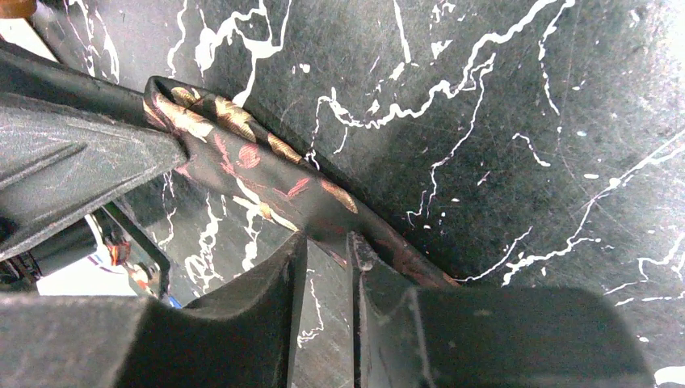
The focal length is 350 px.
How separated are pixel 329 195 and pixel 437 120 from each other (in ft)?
0.165

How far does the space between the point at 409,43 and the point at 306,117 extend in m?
0.052

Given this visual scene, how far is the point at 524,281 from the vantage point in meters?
0.120

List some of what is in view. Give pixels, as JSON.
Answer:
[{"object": "tie", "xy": [243, 158]}]

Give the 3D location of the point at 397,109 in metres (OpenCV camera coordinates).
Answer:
(0.018, -0.030, 0.120)

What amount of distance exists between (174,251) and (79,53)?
0.149 meters

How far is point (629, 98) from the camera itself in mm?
85

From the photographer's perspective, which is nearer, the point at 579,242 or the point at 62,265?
the point at 579,242

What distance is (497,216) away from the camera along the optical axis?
0.116 metres

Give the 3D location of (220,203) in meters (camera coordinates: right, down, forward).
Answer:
(-0.072, 0.003, 0.205)

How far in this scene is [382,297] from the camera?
7.8cm

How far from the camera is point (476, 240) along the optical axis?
12.4 centimetres

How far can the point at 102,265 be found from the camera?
405mm

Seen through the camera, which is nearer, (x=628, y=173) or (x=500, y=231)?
(x=628, y=173)

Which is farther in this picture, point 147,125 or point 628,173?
point 147,125

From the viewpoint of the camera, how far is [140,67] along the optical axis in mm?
193

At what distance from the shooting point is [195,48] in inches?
6.38

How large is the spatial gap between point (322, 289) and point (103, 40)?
19.2cm
